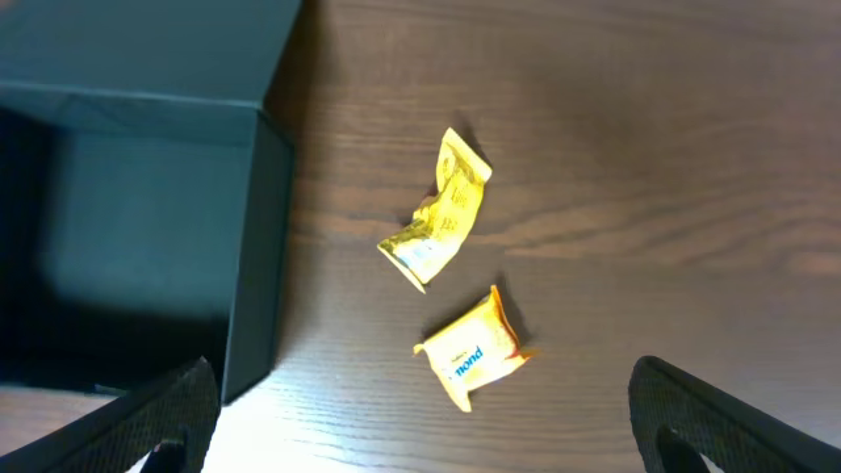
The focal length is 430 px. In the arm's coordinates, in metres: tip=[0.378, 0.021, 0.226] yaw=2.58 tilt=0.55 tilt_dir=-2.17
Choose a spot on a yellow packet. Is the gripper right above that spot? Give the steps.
Yellow packet: at (422, 248)
Going straight down, the gripper lands at: (412, 316)
Offset right in the image: about 0.007 m
Offset up in the image: about 0.049 m
Image right, in the arm's axes = (cos(yaw), sin(yaw)) = (cos(2.58), sin(2.58)) = (-0.846, 0.533)
Image up, in the arm's axes = (-sin(yaw), cos(yaw)) = (-0.533, -0.846)
Move = offset right * image right + offset up * image up = 0.007 * (-0.846, 0.533) + 0.049 * (-0.533, -0.846) = (-0.032, -0.038) m
Target = tip + move = (0.378, 0.021) + (-0.032, -0.038) = (0.346, -0.017) m
Distance to move = sqrt((-0.032)^2 + (-0.038)^2) = 0.050 m
Lined up (within 0.02 m)? 0.050 >= 0.02, so no
